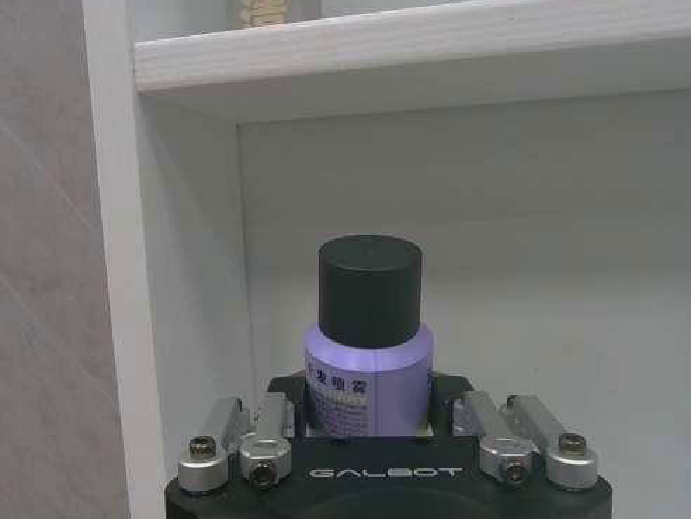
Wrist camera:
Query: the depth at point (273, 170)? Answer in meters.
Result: Approx. 0.254 m
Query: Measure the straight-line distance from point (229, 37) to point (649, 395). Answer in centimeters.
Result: Approx. 21.2 cm
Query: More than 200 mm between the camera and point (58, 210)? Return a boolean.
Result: True
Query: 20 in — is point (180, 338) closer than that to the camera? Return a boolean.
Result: True
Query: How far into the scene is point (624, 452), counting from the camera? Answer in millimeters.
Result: Approx. 232 mm
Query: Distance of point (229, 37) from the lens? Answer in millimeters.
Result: Approx. 175 mm
